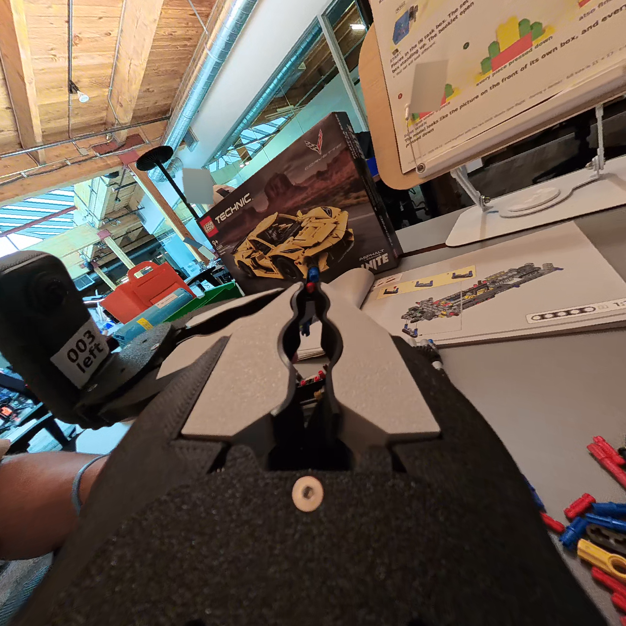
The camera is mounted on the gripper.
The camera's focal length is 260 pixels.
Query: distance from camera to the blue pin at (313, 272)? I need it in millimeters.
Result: 143 millimeters
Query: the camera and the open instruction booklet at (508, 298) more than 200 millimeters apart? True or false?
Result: True
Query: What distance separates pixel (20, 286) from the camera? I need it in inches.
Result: 5.3 inches
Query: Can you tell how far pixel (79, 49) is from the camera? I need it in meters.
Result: 3.025 meters
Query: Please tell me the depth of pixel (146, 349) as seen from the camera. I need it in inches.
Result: 7.0 inches
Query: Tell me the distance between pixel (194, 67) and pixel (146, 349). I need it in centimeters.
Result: 554.7 centimeters
